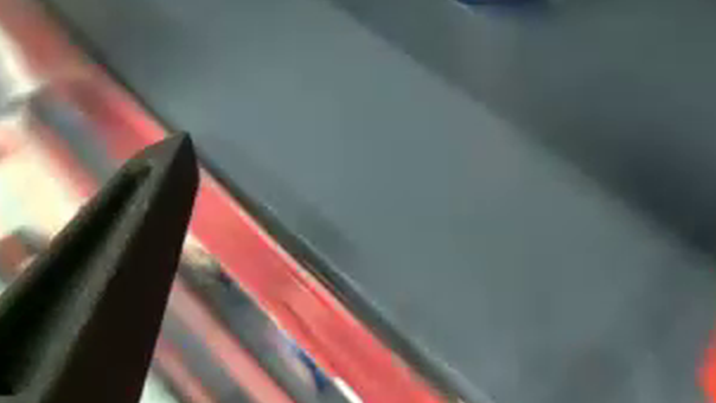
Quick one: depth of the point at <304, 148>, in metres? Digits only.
0.40
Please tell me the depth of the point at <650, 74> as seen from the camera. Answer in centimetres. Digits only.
39
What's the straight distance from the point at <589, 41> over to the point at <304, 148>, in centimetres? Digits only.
16
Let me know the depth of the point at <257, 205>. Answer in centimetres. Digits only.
38
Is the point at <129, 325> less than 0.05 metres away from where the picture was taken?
no
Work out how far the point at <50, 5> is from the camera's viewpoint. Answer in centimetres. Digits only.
49
